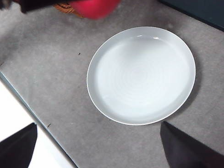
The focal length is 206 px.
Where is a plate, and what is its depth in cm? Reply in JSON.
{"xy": [141, 75], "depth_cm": 36.7}
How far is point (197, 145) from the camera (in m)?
0.091
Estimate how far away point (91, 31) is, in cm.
45.4
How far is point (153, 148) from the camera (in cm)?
31.7
